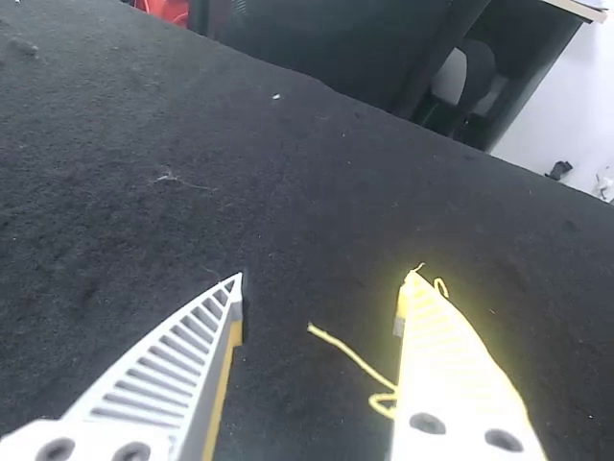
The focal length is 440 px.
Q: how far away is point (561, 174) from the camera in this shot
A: 185.7 cm
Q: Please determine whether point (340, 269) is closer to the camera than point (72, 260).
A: no
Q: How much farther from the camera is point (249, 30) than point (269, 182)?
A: 39.8 cm
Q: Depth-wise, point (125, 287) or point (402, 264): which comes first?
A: point (125, 287)
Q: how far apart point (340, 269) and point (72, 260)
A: 15.0 cm
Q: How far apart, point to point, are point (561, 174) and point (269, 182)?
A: 193.6 cm
